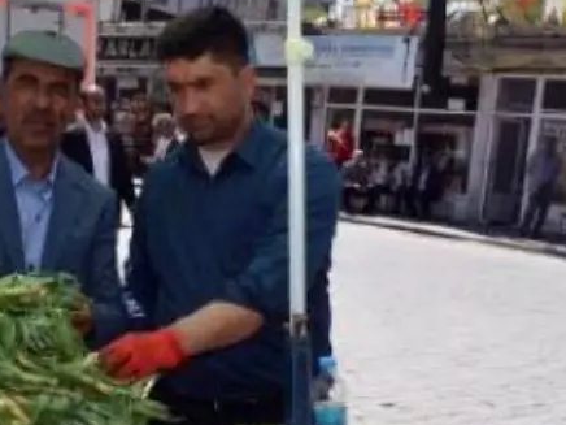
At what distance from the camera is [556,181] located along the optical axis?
26059 mm

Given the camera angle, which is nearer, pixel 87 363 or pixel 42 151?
pixel 87 363

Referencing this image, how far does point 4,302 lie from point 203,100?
3.08 feet

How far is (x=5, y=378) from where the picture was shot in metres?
2.16

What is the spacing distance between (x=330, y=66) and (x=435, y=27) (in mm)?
21899

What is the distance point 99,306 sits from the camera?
3.16 meters

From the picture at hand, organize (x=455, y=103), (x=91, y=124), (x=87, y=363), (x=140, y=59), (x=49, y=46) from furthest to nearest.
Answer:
(x=140, y=59), (x=455, y=103), (x=91, y=124), (x=49, y=46), (x=87, y=363)

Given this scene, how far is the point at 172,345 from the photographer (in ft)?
8.54

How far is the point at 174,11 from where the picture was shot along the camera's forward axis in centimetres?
4020

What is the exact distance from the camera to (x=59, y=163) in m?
3.29

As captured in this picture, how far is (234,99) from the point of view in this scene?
3215mm

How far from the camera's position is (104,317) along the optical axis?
301cm

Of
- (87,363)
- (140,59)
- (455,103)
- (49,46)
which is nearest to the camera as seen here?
(87,363)

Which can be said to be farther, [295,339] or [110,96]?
[110,96]

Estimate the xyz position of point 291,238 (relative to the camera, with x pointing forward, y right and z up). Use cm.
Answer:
(283, 2, -6)

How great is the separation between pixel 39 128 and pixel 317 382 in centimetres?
92

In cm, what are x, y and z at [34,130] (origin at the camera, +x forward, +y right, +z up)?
(314, -61, 20)

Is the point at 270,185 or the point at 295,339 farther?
the point at 270,185

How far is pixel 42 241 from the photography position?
323 cm

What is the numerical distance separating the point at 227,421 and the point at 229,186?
2.00ft

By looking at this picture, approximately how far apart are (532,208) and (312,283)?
902 inches

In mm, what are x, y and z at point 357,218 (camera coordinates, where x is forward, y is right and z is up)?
(27708, 1580, -144)

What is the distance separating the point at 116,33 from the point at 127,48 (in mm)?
617
